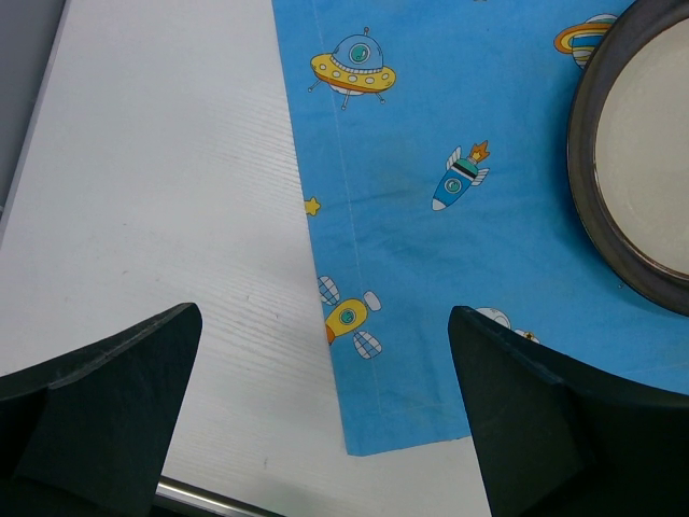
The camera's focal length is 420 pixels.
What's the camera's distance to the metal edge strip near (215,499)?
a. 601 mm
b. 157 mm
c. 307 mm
c
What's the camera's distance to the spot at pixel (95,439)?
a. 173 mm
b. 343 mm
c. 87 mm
c
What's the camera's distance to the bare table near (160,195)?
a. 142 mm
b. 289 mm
b
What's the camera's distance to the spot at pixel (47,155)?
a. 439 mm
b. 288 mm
b
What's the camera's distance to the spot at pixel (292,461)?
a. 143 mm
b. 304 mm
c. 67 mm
b
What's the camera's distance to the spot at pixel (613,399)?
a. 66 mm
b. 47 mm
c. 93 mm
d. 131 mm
a
